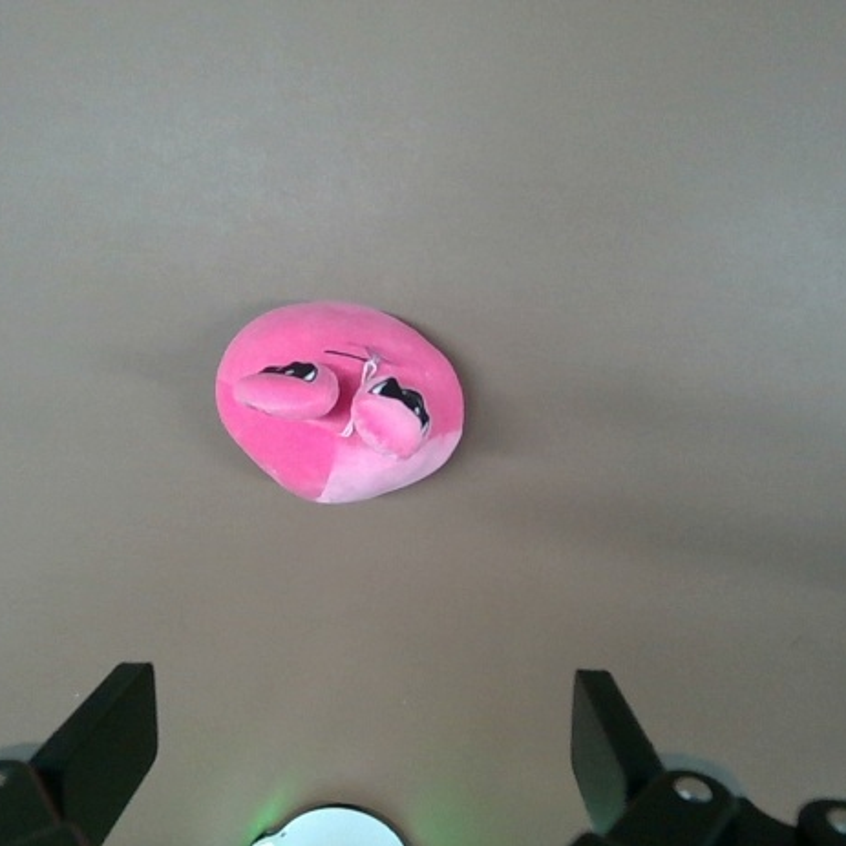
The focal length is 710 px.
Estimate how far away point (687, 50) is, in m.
0.518
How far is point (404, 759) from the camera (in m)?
0.676
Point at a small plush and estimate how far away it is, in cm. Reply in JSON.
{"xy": [340, 401], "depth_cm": 45.4}
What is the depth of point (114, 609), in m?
0.662
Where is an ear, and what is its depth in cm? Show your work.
Position in the image: (300, 391)
Edge pixels: (234, 391), (337, 391)
Apparent size = 337 - 234 = 103 px
Real size: about 6.2 cm
Distance from the camera = focal length * real size / apparent size = 710 * 6.2 / 103 = 42.7 cm
